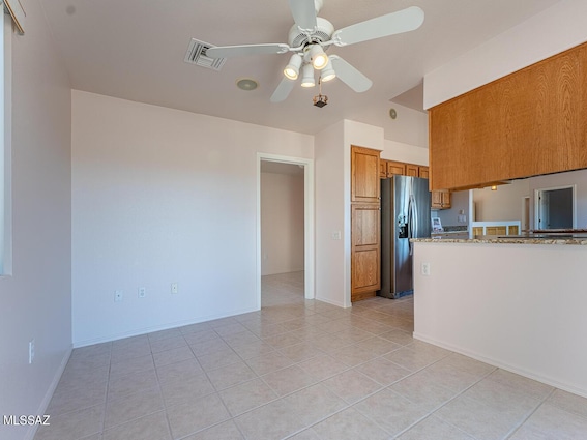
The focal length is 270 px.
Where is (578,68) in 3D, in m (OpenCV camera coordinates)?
(1.89, -1.00, 1.82)

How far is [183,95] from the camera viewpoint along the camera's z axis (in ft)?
9.58

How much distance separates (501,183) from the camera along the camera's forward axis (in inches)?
93.6

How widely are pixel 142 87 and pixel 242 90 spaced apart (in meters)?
0.99

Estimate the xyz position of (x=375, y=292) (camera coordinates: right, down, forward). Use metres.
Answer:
(1.32, 1.17, 4.43)

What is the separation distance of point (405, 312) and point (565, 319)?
183cm

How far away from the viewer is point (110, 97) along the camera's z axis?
115 inches

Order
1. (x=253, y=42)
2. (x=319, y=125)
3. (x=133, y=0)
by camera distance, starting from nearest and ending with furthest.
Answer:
(x=133, y=0), (x=253, y=42), (x=319, y=125)

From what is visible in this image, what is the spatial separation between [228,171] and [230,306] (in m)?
1.76

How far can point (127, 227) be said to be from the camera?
9.70 feet

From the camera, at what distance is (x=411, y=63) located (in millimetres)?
2441

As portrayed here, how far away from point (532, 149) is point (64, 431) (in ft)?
11.6

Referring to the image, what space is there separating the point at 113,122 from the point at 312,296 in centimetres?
343

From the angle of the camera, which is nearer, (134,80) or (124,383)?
(124,383)

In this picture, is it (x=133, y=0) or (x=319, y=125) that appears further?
(x=319, y=125)

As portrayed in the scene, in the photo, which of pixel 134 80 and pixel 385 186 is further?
pixel 385 186

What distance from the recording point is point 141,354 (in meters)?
2.49

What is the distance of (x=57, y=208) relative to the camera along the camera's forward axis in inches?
86.3

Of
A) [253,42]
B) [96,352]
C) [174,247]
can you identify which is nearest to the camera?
[253,42]

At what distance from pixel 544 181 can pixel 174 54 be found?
10.5 feet

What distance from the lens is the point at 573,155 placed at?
6.06 feet

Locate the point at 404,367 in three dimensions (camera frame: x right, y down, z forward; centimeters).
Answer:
(88, 117, 218)

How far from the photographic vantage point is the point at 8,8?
1.28 metres
